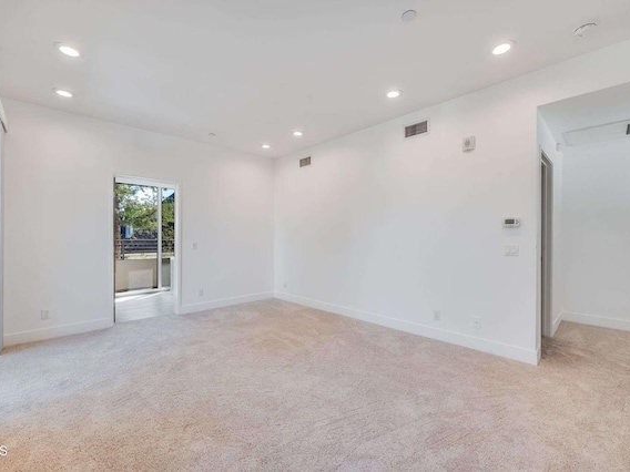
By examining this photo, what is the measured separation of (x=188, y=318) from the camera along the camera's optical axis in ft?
15.2

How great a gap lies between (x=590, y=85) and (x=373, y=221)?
2620 mm

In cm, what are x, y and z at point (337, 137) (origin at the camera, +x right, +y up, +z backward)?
(37, 161, -493)

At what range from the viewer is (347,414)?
2.16m

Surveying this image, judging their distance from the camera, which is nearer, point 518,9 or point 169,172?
point 518,9

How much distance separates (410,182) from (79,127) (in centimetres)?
445

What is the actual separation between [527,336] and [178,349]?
369cm

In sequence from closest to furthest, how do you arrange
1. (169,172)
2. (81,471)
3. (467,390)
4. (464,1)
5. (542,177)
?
(81,471) < (464,1) < (467,390) < (542,177) < (169,172)

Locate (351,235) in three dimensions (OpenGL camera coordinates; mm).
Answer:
(570, 6, -4762)

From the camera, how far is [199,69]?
2.90 meters

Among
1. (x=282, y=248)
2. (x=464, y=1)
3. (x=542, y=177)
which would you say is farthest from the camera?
(x=282, y=248)

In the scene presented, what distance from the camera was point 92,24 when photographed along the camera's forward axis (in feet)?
7.51

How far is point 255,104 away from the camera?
3.69 m

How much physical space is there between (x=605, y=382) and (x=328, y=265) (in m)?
3.48

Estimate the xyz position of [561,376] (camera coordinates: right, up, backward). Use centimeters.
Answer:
(224, -127, -273)

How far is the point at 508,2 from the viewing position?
2.07 m

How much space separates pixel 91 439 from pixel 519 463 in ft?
8.39

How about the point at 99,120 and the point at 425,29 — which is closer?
the point at 425,29

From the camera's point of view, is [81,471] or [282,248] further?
[282,248]

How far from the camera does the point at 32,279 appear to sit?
3672 mm

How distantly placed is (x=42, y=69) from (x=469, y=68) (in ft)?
13.4

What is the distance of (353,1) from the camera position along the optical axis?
2.07 m

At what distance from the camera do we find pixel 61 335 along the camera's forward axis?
382 centimetres
